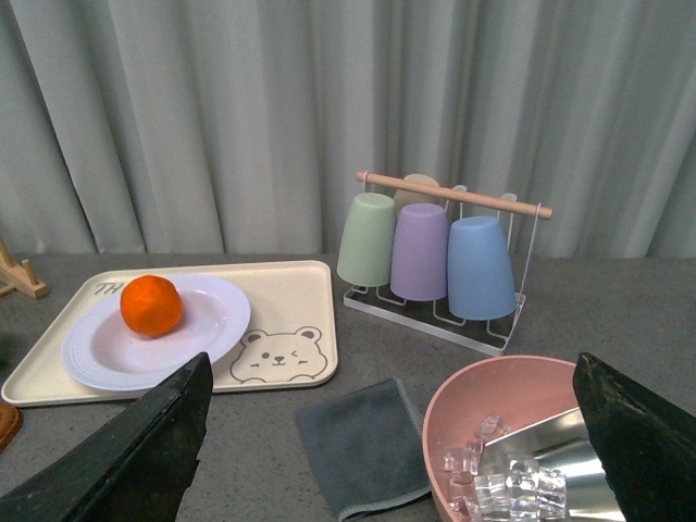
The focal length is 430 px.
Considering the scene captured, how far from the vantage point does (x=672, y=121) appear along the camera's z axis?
634 mm

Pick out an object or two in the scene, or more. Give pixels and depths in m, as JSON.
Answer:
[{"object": "grey cloth", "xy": [364, 446], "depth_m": 0.418}]

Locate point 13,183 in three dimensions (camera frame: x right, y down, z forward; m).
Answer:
(-0.557, -0.138, 0.713)

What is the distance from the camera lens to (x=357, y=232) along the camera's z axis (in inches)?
21.64

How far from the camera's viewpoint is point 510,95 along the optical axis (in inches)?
25.15

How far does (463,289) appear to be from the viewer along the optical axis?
498 mm

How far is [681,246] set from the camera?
742mm

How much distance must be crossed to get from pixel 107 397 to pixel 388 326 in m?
0.348

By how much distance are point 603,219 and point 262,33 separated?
0.628 metres

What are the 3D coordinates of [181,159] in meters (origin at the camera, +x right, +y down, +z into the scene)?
(-0.262, -0.168, 0.675)

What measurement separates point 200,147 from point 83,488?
2.248 feet

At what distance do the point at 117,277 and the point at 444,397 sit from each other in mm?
581

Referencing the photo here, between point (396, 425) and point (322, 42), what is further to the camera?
point (322, 42)

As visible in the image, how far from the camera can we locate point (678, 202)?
27.91 inches

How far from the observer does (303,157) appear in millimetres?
687

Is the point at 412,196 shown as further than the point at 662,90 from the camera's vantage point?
No

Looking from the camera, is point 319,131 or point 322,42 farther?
point 319,131

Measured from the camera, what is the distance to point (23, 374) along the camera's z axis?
20.40 inches
